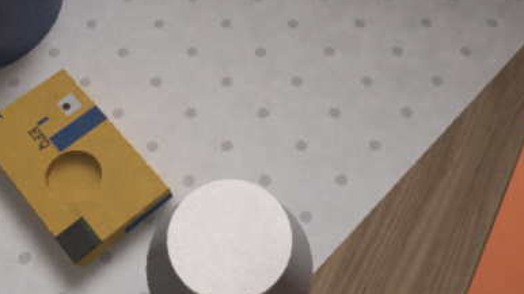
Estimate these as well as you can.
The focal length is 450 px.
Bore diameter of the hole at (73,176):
1.1 inches
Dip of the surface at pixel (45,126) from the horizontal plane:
0°
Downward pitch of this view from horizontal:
65°
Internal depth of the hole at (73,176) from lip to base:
0.2 inches
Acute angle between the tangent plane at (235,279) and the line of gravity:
90°
